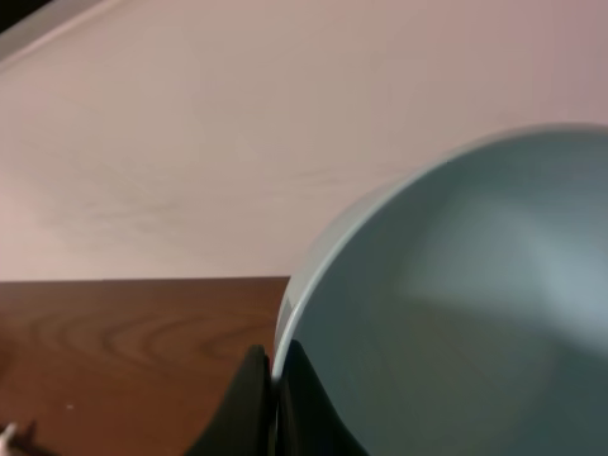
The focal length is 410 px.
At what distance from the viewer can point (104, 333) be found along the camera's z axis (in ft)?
1.927

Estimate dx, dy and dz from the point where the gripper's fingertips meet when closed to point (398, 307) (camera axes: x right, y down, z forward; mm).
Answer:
(38, -10, 34)

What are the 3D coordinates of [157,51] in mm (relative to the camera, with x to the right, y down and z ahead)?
(-122, -147, 330)

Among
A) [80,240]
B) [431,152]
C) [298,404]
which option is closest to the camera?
[298,404]

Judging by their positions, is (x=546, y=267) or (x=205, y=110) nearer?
(x=546, y=267)

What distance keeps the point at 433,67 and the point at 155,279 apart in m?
0.505

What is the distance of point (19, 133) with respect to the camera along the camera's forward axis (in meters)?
0.451

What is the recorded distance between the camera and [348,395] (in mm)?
123

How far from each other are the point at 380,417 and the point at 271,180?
30.0 cm

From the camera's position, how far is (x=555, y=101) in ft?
0.949

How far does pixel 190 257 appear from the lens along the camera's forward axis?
55.1cm

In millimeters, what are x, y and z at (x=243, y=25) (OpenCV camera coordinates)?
(-45, -150, 299)

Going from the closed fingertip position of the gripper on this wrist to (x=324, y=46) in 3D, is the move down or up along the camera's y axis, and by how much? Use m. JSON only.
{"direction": "up", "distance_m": 0.165}

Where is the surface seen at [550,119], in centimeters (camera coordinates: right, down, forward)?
(16.8, -7.5, 29.9)

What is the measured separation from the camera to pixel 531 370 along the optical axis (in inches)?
5.42

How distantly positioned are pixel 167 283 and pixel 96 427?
0.706 feet

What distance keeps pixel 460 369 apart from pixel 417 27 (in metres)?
0.225

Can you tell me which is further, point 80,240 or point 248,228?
point 80,240

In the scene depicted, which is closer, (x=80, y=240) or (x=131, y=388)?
(x=131, y=388)

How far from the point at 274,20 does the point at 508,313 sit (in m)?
0.249

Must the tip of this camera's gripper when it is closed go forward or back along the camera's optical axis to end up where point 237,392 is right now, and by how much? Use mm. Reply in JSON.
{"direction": "back", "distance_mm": 26}

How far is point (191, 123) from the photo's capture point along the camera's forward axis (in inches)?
14.85

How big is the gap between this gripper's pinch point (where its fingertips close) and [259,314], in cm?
41.3

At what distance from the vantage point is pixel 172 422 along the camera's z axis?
1.441ft

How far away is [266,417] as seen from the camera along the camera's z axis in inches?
2.71

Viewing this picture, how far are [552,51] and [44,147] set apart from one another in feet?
1.635

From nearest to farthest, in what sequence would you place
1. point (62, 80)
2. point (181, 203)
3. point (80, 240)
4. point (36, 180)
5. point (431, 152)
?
point (431, 152), point (62, 80), point (181, 203), point (36, 180), point (80, 240)
